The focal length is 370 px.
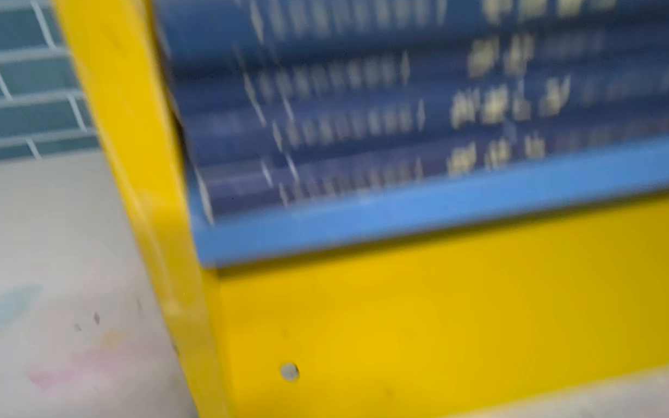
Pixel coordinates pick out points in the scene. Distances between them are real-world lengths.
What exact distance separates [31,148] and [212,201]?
17.54 inches

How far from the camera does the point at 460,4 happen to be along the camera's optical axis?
70 mm

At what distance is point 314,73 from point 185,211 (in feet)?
0.12

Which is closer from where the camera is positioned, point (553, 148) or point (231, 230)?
point (231, 230)

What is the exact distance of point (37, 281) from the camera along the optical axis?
0.23 meters

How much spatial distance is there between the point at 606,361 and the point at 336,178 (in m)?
0.21

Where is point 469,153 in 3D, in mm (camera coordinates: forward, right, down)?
(91, 28, -11)

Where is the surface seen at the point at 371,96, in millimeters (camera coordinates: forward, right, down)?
(77, 6, -20)

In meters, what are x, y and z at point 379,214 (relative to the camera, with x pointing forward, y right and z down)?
(0.090, 0.009, 0.002)

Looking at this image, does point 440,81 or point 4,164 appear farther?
point 4,164

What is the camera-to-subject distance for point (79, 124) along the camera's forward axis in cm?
37.8

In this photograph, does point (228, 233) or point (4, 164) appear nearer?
point (228, 233)

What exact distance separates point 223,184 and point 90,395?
0.19 metres

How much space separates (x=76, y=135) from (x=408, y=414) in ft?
1.40

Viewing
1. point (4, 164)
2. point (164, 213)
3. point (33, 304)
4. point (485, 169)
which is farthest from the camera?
point (4, 164)

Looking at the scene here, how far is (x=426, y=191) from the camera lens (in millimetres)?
92

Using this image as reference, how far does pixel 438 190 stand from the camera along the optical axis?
93mm

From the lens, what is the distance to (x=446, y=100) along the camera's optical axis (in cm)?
8.4

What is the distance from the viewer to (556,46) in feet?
0.28

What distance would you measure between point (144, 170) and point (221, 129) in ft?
0.05

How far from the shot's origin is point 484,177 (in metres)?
0.10

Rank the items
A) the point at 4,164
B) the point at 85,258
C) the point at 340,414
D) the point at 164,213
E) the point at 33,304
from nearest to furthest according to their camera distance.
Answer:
1. the point at 164,213
2. the point at 340,414
3. the point at 33,304
4. the point at 85,258
5. the point at 4,164

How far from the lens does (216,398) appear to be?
0.12 m
